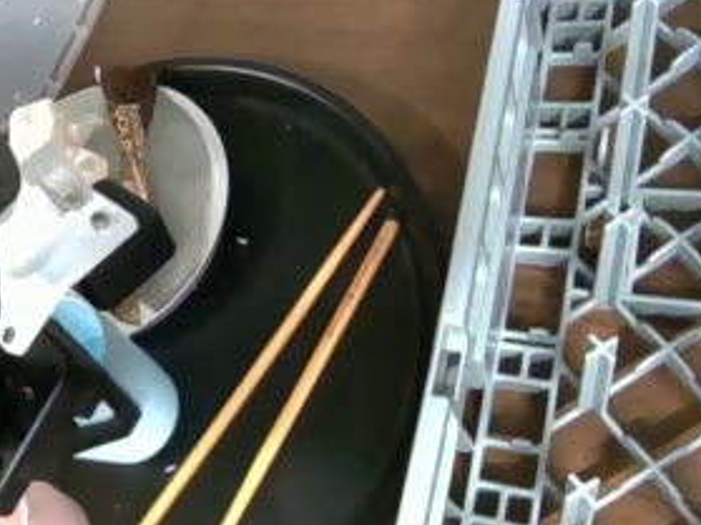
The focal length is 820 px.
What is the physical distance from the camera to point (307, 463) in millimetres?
421

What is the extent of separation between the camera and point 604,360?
33.2 cm

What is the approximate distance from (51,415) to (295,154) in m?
0.259

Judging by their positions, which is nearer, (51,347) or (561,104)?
(51,347)

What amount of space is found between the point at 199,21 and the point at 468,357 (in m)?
0.335

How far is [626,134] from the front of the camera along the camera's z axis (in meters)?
0.374

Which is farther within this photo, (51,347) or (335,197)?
(335,197)

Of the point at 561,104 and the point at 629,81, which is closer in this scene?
the point at 629,81

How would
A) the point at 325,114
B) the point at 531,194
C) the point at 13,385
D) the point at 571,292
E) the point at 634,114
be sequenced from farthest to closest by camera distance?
the point at 325,114 → the point at 531,194 → the point at 571,292 → the point at 634,114 → the point at 13,385

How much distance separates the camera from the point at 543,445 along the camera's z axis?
388 millimetres

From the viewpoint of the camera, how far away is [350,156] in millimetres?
489

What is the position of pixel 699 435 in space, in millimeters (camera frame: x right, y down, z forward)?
(145, 74, 379)

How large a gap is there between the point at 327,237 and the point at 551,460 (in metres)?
0.167

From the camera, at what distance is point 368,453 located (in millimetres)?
417

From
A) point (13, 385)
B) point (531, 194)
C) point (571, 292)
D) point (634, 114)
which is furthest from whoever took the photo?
point (531, 194)

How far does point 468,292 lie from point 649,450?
12.2 centimetres

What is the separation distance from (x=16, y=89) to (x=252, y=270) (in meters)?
0.224

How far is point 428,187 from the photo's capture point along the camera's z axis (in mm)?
475

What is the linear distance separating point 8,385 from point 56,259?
0.050 metres

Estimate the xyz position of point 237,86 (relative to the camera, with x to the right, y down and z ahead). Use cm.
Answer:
(-7.2, -11.1, 51.6)

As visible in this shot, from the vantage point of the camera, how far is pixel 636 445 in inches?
15.04

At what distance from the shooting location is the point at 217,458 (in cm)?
43.1

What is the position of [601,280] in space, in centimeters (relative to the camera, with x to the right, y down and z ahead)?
(10.8, 0.8, 38.8)
